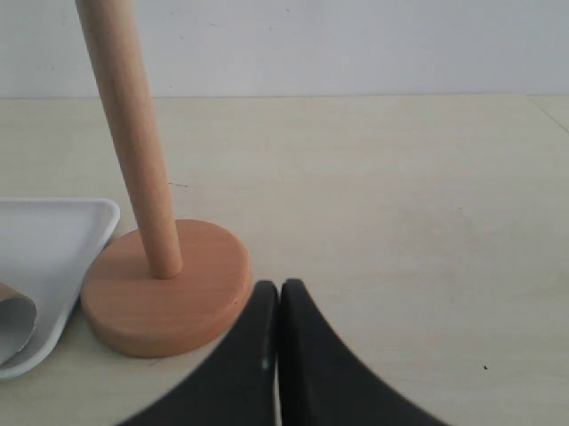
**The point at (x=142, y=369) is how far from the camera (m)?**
0.289 metres

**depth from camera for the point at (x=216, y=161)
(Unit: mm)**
506 millimetres

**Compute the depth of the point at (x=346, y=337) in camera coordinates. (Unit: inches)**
12.0 inches

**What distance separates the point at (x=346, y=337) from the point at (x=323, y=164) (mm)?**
235 millimetres

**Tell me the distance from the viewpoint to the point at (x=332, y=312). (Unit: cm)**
32.4 centimetres

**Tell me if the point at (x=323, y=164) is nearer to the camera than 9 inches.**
no

